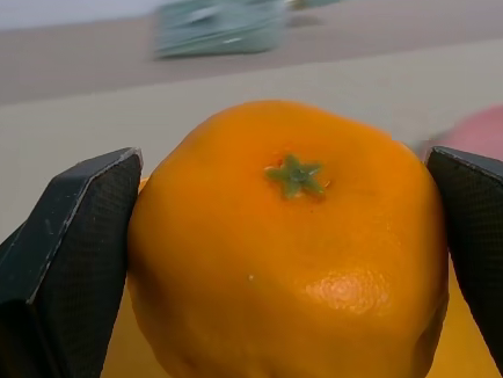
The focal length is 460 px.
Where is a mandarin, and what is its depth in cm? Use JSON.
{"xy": [290, 249], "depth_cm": 7.3}
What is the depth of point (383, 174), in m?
0.08
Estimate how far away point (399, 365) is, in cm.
7.2
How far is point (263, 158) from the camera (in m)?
0.09
